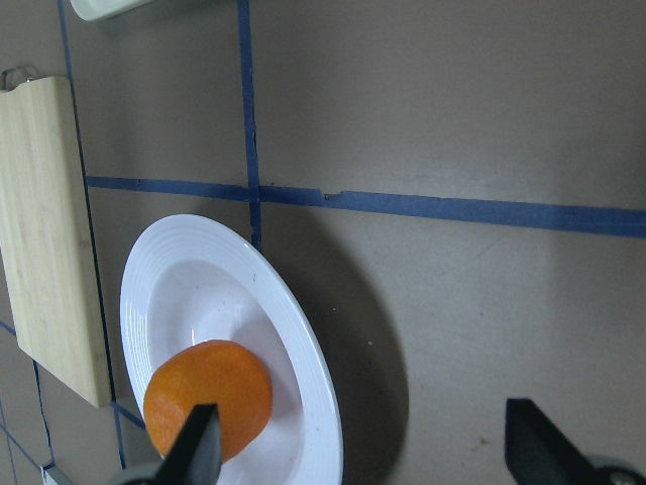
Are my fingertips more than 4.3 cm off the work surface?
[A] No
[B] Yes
[B] Yes
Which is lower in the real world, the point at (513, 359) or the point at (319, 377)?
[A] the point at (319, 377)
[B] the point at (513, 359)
[B] the point at (513, 359)
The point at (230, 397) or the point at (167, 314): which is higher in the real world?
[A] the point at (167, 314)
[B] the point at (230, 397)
[B] the point at (230, 397)
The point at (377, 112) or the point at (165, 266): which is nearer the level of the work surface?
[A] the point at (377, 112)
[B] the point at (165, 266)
[A] the point at (377, 112)
